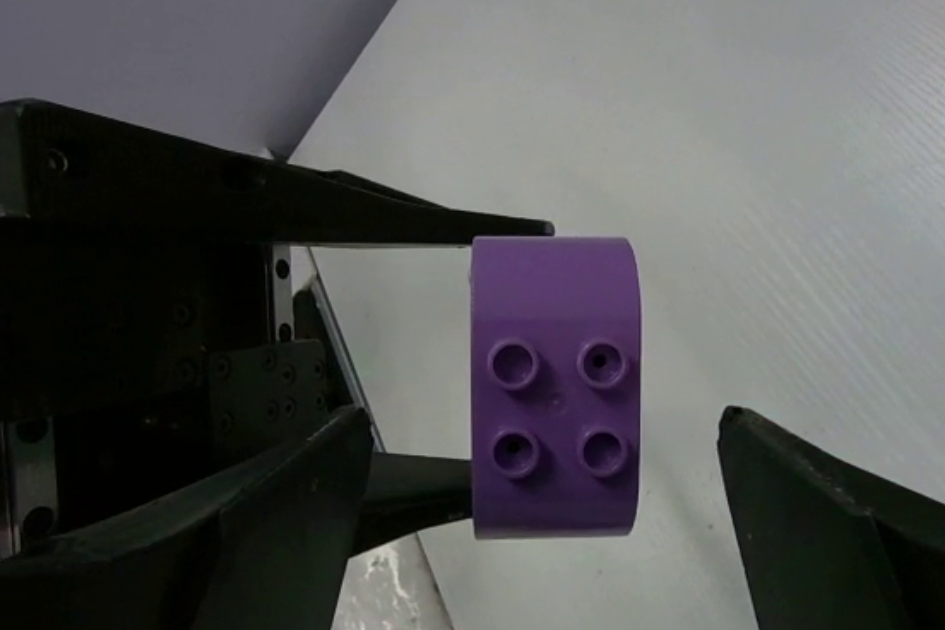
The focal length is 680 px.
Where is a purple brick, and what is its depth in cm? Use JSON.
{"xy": [553, 298], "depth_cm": 12.6}
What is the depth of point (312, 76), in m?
0.654
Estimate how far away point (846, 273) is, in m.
0.320
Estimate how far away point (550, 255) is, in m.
0.131
